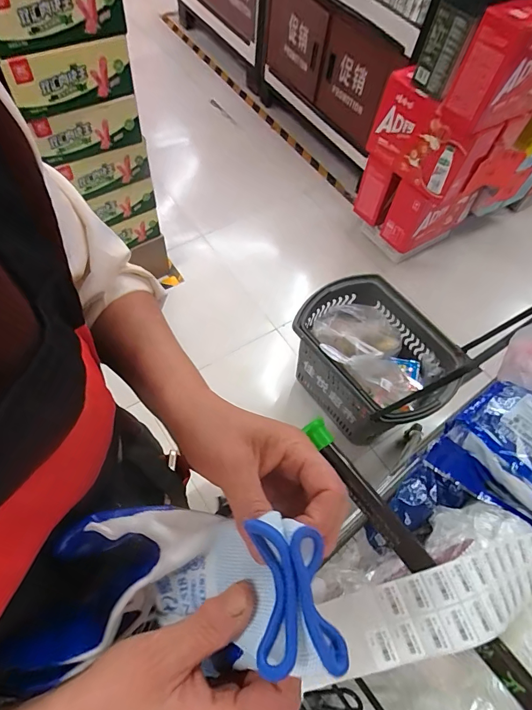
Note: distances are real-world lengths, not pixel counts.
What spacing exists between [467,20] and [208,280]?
1.177 metres

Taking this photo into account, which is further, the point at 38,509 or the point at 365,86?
the point at 365,86

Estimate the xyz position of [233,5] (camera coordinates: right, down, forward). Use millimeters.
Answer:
(-175, -1752, 2156)

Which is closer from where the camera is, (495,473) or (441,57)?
(495,473)

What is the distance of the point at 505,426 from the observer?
0.536 metres

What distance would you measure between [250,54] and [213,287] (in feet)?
4.419

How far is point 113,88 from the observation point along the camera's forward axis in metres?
1.046

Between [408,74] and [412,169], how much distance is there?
28.9cm

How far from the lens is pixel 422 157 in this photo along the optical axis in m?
1.469

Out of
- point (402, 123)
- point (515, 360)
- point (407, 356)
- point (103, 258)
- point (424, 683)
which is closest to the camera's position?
point (103, 258)

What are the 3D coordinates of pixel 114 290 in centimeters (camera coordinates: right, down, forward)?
(-13.4, -5.5, 34.6)

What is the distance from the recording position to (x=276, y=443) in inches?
9.32

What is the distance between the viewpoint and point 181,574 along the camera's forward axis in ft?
0.800

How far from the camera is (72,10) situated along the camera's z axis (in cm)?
89.6

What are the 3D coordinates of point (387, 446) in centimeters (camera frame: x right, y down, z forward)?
(42.1, 33.0, 139.7)

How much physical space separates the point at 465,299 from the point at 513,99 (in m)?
0.844

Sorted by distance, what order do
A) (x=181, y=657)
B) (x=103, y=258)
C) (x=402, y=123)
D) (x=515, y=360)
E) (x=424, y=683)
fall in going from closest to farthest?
(x=181, y=657) → (x=103, y=258) → (x=424, y=683) → (x=515, y=360) → (x=402, y=123)

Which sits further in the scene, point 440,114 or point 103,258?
point 440,114

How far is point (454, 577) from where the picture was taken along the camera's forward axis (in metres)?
0.382

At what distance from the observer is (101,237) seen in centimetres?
32.6

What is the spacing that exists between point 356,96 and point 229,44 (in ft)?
3.409

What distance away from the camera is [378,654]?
365 millimetres

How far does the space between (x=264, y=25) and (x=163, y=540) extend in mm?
2464
